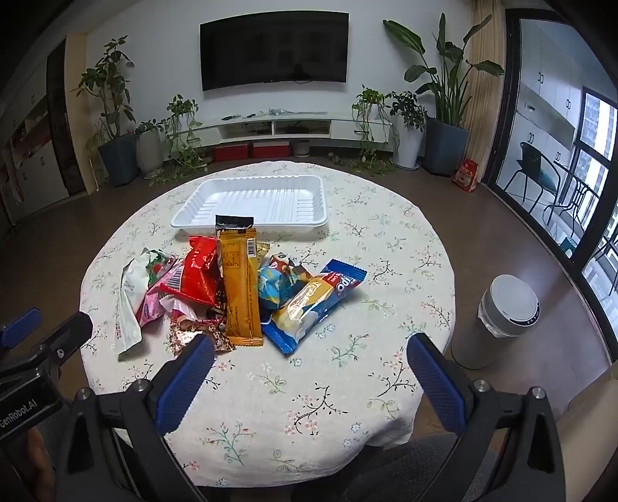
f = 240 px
[INFO] excess range of the spot at pixel x=491, y=148 relative to the spot at pixel x=422, y=256: 133.5cm
[INFO] the spot at pixel x=364, y=331 depth estimate: 24.4cm
[INFO] the spot at pixel x=466, y=210 depth value: 148.8cm
[INFO] farthest of the spot at pixel x=501, y=258 and the spot at pixel x=359, y=362: the spot at pixel x=501, y=258
[INFO] camera range to the spot at pixel x=256, y=287: 23.0cm
